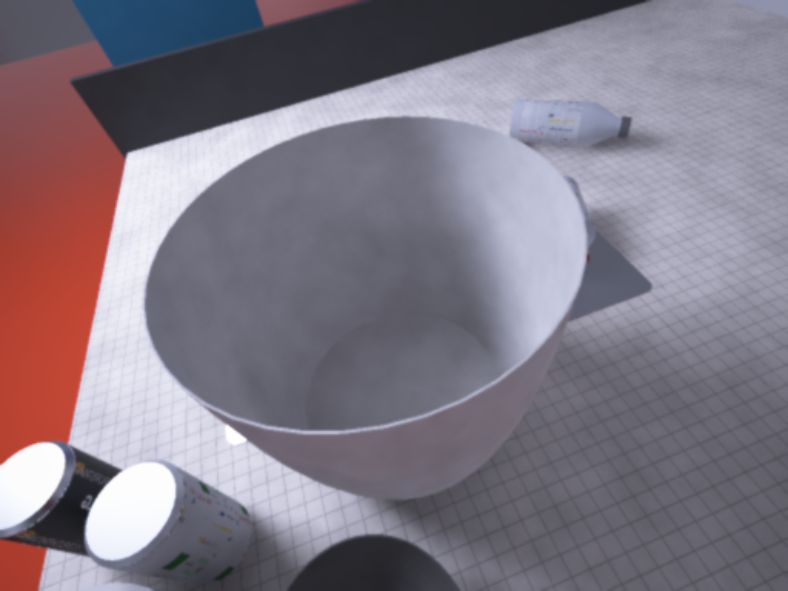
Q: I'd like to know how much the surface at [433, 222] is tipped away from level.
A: 84 deg
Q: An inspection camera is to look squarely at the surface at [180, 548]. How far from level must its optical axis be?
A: 0 deg
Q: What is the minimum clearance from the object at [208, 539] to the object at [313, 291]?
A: 5.5 centimeters
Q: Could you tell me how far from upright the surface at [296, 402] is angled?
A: 15 deg
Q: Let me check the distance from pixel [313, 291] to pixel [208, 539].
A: 22.8 centimeters
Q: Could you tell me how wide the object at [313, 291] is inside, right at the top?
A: 25.7 centimeters
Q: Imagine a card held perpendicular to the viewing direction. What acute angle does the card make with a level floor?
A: 40 deg
